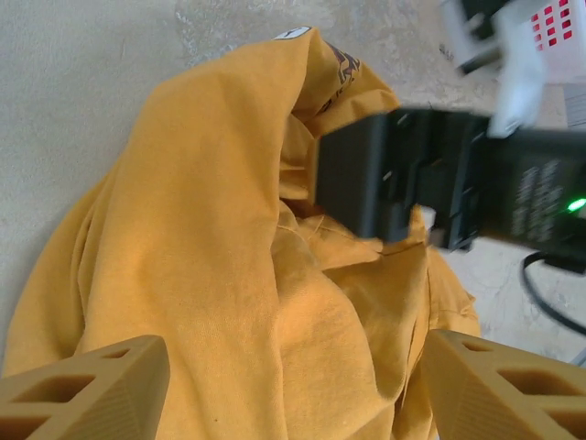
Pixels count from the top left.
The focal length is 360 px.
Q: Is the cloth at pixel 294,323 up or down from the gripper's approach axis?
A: Down.
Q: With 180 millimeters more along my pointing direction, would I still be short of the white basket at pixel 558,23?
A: Yes.
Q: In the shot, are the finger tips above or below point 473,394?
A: Above.
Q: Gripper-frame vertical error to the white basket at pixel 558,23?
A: Up by 91 millimeters.
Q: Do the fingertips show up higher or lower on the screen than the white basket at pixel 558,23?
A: Lower.
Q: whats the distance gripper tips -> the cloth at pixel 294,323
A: 75 millimeters.
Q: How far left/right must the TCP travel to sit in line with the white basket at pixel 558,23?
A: Right by 264 millimeters.
